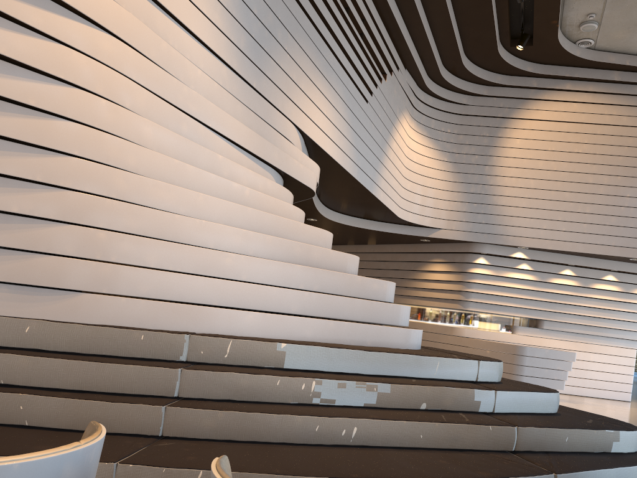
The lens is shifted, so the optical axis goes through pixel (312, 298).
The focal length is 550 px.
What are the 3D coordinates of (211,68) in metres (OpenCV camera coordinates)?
(-0.73, -1.66, 3.96)

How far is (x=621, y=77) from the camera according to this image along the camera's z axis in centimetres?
967

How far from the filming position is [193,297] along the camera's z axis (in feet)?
11.1

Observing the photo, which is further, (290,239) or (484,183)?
(484,183)

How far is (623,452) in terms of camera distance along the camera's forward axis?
155 inches

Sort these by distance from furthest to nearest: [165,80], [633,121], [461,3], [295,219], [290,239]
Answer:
[633,121] > [461,3] > [295,219] > [290,239] > [165,80]

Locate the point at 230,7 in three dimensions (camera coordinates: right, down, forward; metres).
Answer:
(-0.61, -2.15, 4.07)

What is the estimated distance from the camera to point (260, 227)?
3.98 metres

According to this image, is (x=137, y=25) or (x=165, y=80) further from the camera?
(x=165, y=80)

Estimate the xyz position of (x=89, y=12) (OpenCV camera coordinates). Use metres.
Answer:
(-1.18, -1.51, 2.89)

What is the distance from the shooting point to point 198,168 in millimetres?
3651

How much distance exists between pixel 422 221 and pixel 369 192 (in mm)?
2479

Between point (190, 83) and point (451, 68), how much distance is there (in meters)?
7.23

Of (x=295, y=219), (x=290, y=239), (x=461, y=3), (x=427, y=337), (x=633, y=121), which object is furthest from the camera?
(x=427, y=337)

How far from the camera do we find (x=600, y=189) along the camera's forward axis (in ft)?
32.3

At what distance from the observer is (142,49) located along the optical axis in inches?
129

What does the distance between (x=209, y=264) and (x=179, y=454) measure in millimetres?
1276

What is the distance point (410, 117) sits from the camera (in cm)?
958

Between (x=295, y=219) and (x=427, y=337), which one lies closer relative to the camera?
(x=295, y=219)

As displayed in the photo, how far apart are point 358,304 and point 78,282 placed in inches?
78.6

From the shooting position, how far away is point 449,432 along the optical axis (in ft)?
11.1

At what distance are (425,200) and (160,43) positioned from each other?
7.37 metres

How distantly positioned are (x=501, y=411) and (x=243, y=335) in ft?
6.33
